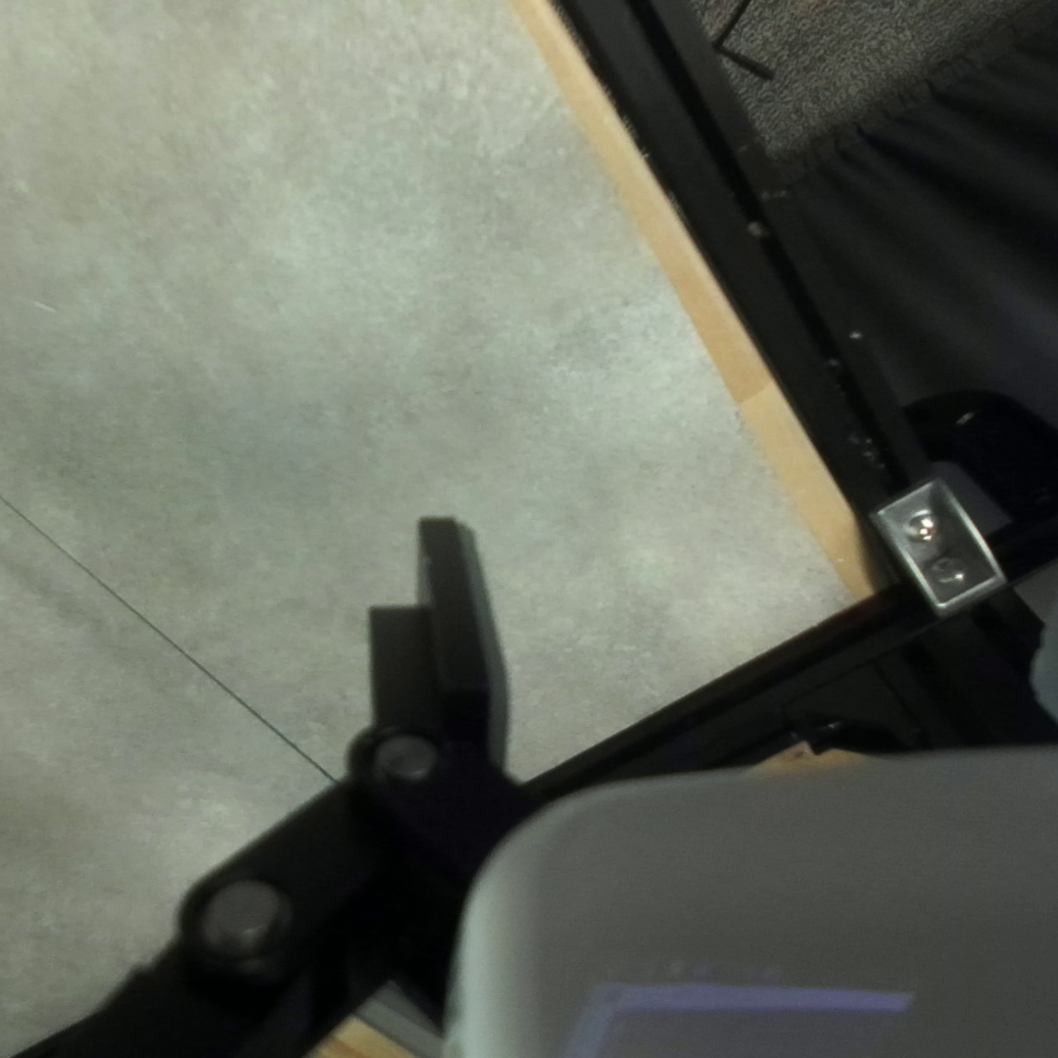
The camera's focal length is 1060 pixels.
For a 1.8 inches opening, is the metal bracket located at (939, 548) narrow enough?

yes

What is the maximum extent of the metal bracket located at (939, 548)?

approximately 3.4 centimeters

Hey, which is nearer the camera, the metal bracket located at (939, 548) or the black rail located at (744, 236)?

the black rail

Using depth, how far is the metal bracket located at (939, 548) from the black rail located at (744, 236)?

approximately 10.5 centimeters

